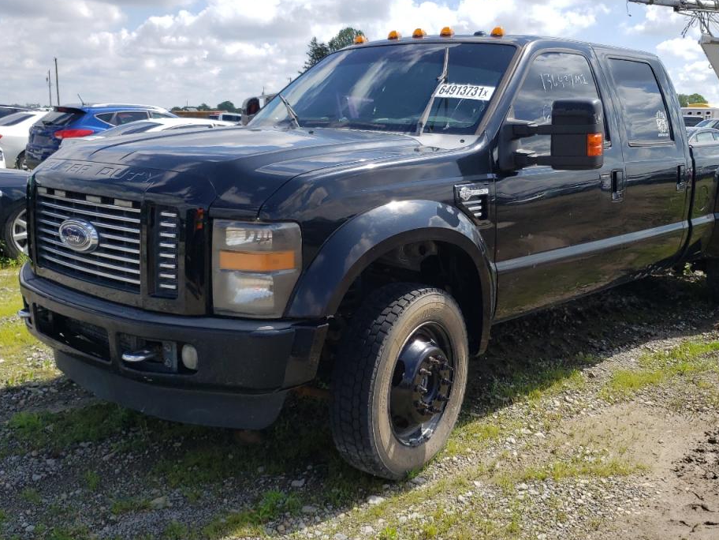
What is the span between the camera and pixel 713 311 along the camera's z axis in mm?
6583

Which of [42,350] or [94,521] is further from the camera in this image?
[42,350]

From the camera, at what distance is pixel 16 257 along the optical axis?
833cm

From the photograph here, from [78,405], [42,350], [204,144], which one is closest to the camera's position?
[204,144]

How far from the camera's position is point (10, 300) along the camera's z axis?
6893mm

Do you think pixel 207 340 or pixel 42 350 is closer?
pixel 207 340

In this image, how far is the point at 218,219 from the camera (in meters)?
3.14

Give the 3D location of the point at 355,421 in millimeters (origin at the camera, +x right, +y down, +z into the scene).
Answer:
(-13, 615, 3329)

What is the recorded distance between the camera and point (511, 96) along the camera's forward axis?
4159mm

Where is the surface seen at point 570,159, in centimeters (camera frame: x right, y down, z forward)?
(96, -50, 366)

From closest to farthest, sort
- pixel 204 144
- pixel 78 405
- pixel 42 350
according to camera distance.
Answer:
pixel 204 144 → pixel 78 405 → pixel 42 350

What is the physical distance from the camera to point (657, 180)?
5057 mm

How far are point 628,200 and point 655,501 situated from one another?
2.01 m

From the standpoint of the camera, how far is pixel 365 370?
331 cm

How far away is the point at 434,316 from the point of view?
3596 millimetres

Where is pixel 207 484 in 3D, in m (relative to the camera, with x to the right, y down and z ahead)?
(-0.67, 0.95, 3.67)

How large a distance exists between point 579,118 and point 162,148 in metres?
1.85

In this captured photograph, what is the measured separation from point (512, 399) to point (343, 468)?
130cm

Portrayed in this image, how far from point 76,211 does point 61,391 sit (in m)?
1.59

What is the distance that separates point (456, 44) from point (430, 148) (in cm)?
99

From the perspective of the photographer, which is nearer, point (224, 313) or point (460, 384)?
point (224, 313)

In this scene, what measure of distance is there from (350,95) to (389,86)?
23 cm

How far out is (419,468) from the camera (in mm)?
3672
